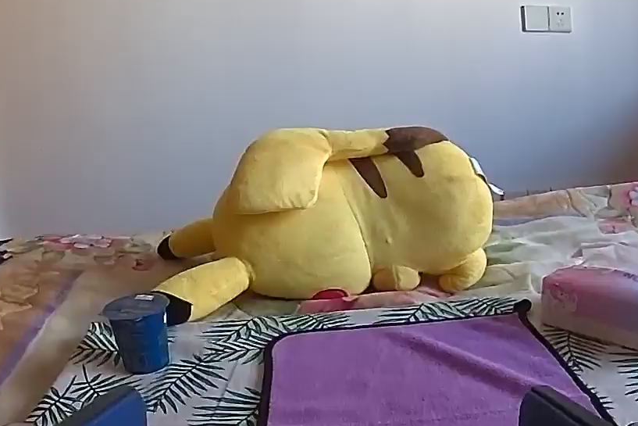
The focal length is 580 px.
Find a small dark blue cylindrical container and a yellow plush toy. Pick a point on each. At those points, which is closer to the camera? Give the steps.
Small dark blue cylindrical container: at (135, 331), depth ≈ 52.2 cm
Yellow plush toy: at (355, 223), depth ≈ 73.5 cm
Depths: 52.2 < 73.5
Closer to the camera: small dark blue cylindrical container
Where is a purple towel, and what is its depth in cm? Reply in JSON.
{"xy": [408, 394], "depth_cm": 47.8}
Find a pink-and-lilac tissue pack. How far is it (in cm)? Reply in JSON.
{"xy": [612, 305], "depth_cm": 52.5}
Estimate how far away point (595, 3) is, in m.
1.57
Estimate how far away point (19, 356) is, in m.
0.58
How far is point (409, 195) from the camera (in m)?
0.74
